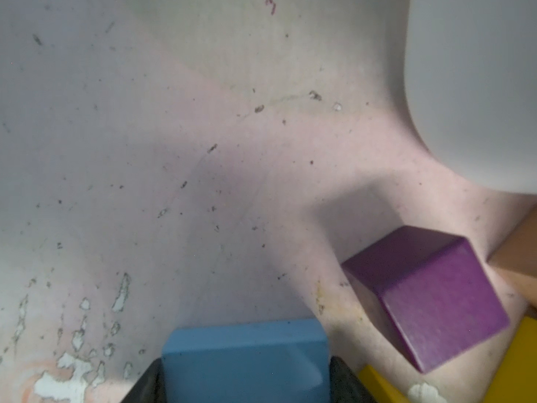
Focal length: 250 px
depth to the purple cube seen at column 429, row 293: 7.1cm
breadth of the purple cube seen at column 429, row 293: 3.0cm
